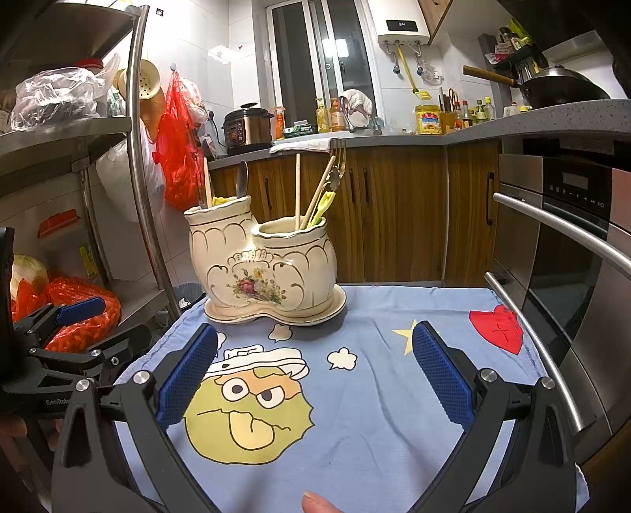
Seen from the camera, the surface at (324,234) lies at a depth of 25.1 cm.
In this image, the depth of the surface at (240,382) is roughly 20.4 cm.
Checking the surface at (192,69) against the surface at (468,220), the farther from the camera turns out to be the surface at (192,69).
In this image, the depth of the surface at (191,450) is roughly 12.9 cm.
From the lens, the surface at (389,106) is about 128.0 cm away.
The surface at (445,336) appears at a camera distance of 22.0 cm.
